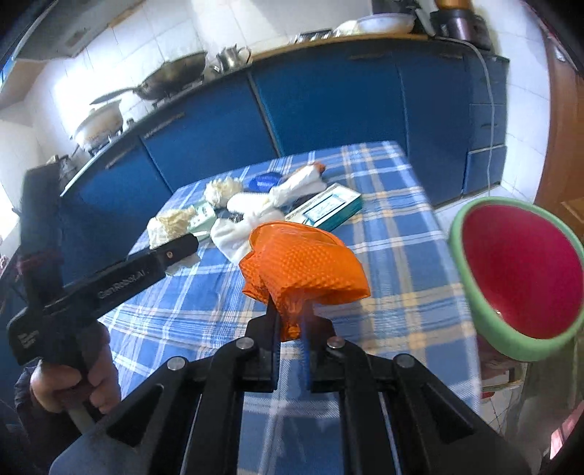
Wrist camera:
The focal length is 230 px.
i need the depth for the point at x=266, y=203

roughly 26.0 cm

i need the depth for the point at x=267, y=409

roughly 13.7 cm

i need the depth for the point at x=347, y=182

roughly 31.6 cm

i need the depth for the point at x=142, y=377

roughly 18.1 cm

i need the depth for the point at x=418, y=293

roughly 16.4 cm

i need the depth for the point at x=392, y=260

roughly 19.8 cm

